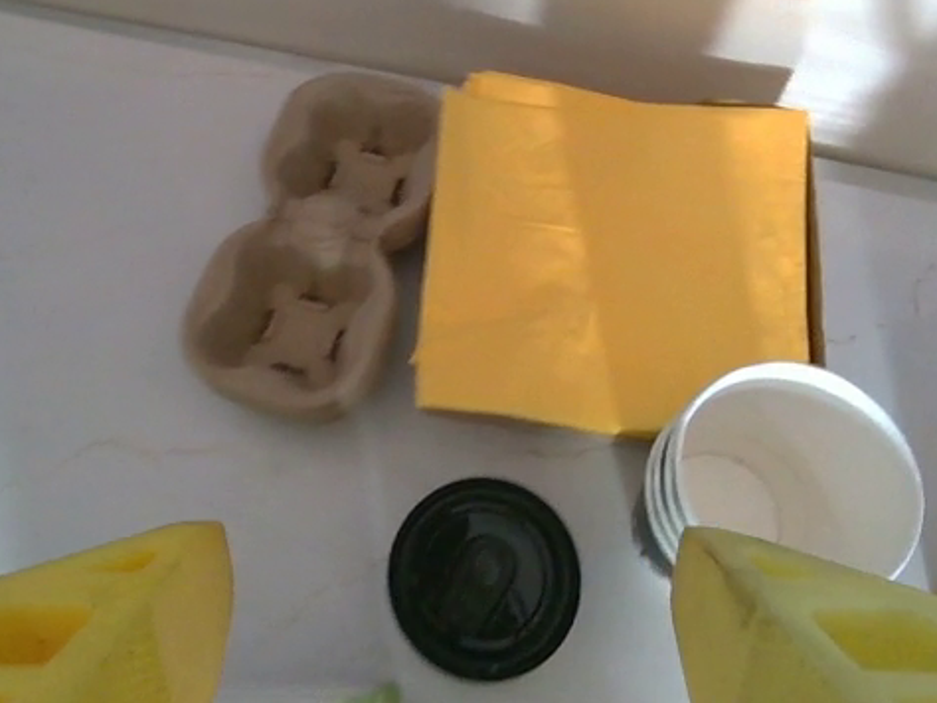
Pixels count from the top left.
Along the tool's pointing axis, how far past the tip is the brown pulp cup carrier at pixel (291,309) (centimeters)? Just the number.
33.4

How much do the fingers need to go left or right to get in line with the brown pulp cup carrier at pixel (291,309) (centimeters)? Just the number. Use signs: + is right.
-9.4

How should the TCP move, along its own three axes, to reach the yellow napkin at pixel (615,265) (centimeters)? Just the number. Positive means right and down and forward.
(9.2, 11.3, 32.4)

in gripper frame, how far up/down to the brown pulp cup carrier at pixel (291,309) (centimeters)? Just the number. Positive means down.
14.7

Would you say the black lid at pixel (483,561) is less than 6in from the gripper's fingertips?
no

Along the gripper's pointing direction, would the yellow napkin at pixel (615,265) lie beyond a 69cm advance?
no

